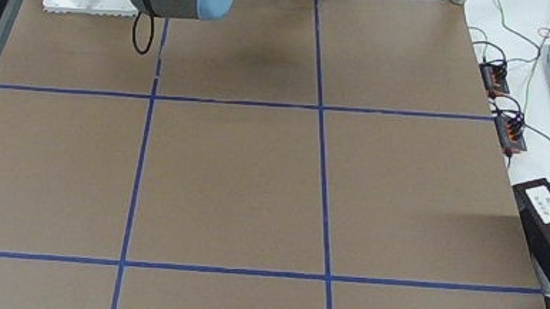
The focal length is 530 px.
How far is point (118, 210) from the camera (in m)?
1.088
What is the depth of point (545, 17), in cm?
156.2
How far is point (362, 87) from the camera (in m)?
1.266
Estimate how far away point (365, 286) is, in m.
0.997
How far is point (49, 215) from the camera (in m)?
1.080
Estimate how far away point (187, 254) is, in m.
1.031
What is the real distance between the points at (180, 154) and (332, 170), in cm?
33.5
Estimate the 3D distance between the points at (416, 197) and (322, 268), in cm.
26.4
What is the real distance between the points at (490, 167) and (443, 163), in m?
0.100
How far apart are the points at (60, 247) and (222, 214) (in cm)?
32.9
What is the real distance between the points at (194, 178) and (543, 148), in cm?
86.9
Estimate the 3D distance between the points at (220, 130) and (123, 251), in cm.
34.3
